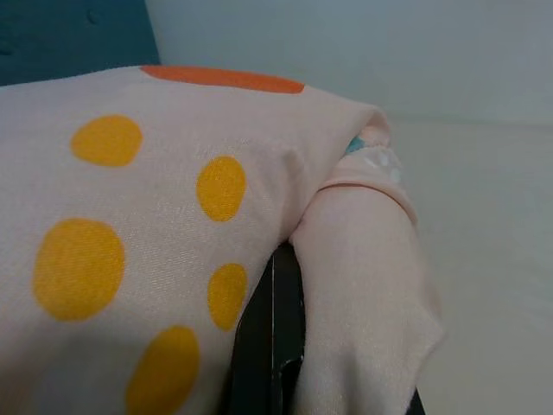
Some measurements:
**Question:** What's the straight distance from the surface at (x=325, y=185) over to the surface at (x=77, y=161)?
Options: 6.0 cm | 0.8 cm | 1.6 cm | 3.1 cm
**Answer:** 6.0 cm

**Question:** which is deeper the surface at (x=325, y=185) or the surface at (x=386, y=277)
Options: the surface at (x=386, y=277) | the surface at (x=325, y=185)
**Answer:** the surface at (x=325, y=185)

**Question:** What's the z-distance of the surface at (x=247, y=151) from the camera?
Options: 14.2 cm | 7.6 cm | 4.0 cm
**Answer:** 7.6 cm

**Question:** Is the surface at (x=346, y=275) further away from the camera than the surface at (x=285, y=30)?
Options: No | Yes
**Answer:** No

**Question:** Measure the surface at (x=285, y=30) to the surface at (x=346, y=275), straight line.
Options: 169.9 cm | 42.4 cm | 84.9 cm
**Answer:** 84.9 cm

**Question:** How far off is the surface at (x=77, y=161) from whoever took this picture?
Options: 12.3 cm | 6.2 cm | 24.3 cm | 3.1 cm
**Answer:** 6.2 cm

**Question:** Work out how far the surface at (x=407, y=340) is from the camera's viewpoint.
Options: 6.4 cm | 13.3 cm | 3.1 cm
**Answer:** 6.4 cm

